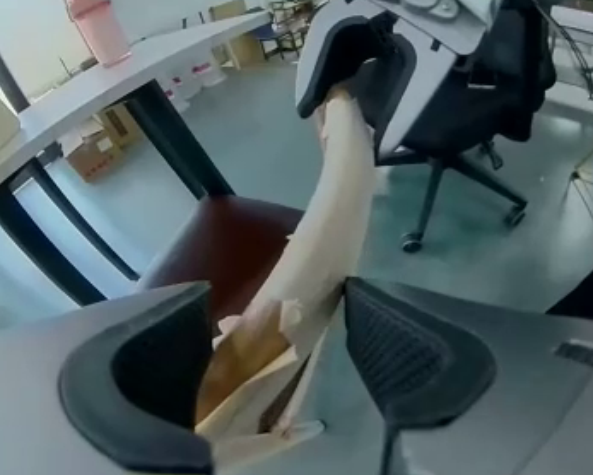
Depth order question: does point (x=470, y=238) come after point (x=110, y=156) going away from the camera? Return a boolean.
false
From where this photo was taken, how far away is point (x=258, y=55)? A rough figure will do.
The camera is 10 feet from point (x=258, y=55).
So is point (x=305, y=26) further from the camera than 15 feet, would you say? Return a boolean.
false
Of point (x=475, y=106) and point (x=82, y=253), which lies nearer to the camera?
It looks like point (x=475, y=106) is nearer.
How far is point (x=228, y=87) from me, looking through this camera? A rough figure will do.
About 8 feet from the camera.
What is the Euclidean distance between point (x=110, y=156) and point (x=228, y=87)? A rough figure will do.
Looks like 4 feet.
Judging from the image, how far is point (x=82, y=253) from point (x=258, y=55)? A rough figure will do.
I get 11 feet.
